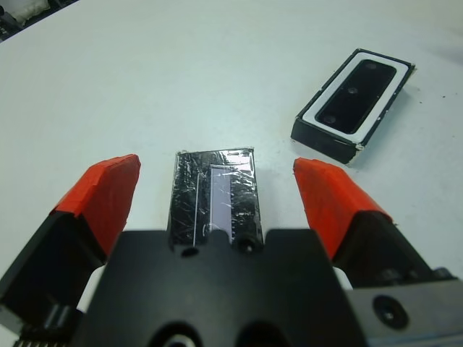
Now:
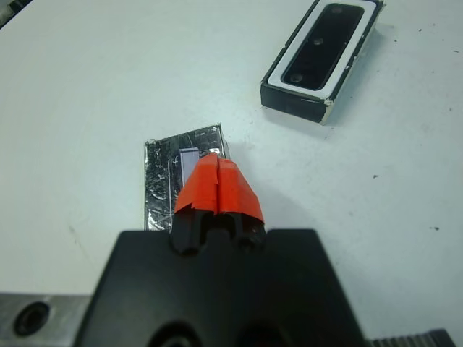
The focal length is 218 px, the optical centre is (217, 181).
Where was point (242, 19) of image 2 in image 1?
[279, 58]
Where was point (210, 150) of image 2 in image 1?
[241, 171]
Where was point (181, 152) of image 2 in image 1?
[212, 168]
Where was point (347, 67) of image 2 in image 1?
[379, 118]
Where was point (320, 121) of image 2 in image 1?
[346, 163]
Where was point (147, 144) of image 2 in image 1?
[179, 154]
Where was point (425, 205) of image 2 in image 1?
[440, 259]
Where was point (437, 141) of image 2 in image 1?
[454, 200]
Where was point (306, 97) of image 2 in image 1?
[338, 138]
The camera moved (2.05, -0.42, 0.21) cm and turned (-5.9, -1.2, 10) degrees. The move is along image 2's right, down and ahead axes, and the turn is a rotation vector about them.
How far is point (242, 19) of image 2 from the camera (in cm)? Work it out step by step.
Same point in image 1: (279, 58)
Lens distortion: small
Corrected for the turn = (279, 58) rotated by (5.9, 1.2, -10) degrees = (262, 15)
Parallax in x = 262 - 242 = 20 px
Pixels from centre = 262 - 217 = 45 px
Depth = (focal length * move right - pixels from centre * move ahead) / parallax = (218 * 2.05 - 45 * 0.21) / 20 = (446.9 - 9.45) / 20 = 437.45 / 20 = 21.9 cm
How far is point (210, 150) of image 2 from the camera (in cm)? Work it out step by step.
Same point in image 1: (241, 171)
Lens distortion: small
Corrected for the turn = (241, 171) rotated by (5.9, 1.2, -10) degrees = (242, 144)
Parallax in x = 242 - 210 = 32 px
Pixels from centre = 242 - 217 = 25 px
Depth = (focal length * move right - pixels from centre * move ahead) / parallax = (218 * 2.05 - 25 * 0.21) / 32 = (446.9 - 5.25) / 32 = 441.65 / 32 = 13.8 cm
